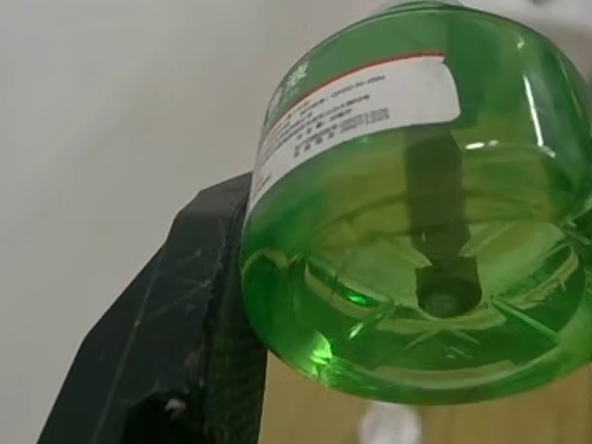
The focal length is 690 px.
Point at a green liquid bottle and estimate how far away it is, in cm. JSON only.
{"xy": [445, 247], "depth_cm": 6.8}
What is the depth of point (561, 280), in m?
0.070
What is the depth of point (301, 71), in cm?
7.8
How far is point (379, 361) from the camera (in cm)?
7.7
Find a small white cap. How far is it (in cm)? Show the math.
Position in the image: (388, 429)
Endpoints: (360, 441), (420, 441)
Apparent size = 420 − 360 = 60 px
Actual size ≈ 2.8 cm
Distance = focal length × actual size / apparent size = 690 × 2.8 / 60 = 32.2 cm
